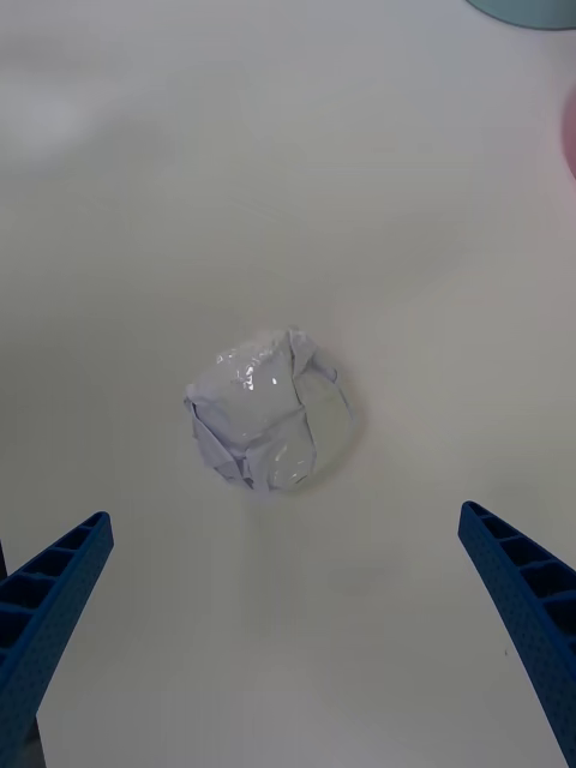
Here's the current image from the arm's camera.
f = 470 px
Planning a pinch grasp: is the trash @ (270, 413) narrower than the 7 in finger gap? Yes or no?
=> Yes
